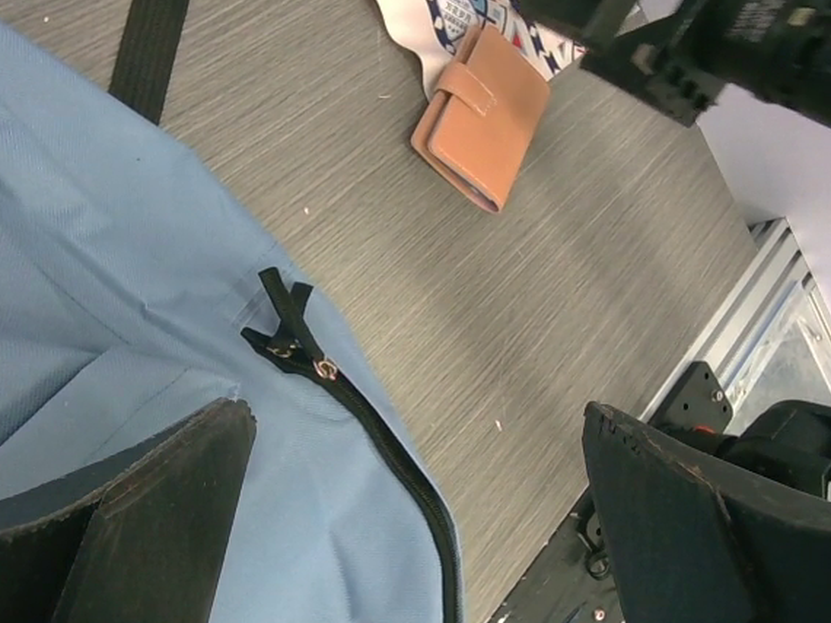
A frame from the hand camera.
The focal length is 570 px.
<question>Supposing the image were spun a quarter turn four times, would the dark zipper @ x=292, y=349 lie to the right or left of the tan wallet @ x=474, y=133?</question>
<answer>left</answer>
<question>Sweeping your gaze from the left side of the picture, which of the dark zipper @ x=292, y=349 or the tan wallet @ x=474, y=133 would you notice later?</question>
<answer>the tan wallet</answer>
